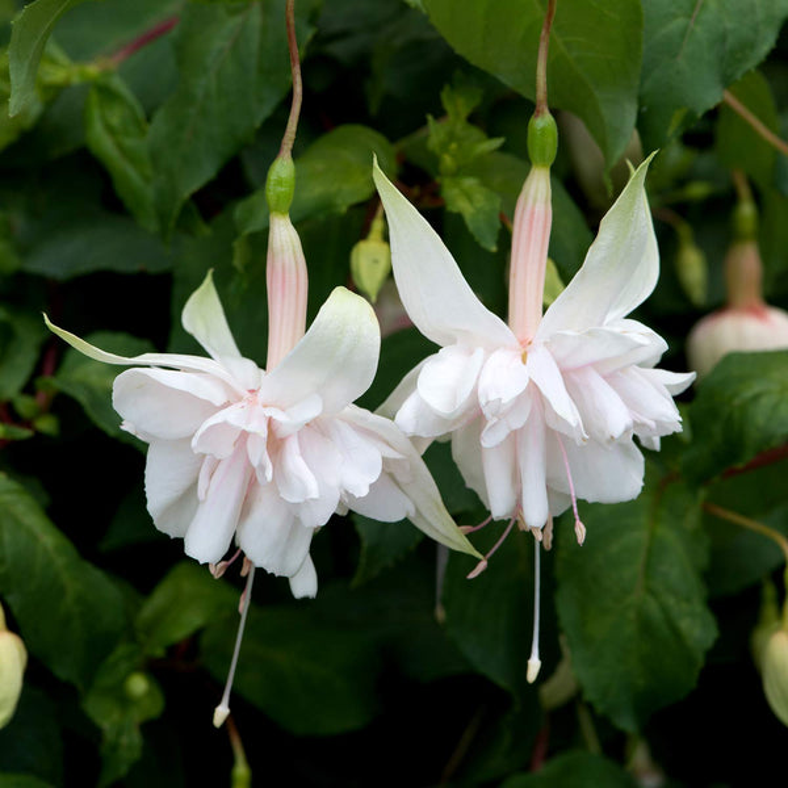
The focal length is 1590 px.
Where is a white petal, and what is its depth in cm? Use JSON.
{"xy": [146, 357], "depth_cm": 23.3}
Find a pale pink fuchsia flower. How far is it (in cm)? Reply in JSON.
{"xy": [272, 434], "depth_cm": 23.7}
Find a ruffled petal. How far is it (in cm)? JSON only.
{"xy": [435, 280], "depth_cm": 23.4}
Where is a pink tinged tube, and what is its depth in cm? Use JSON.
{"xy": [529, 254], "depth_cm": 24.7}
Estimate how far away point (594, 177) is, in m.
0.349
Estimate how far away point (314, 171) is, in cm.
29.9
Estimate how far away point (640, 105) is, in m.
0.269
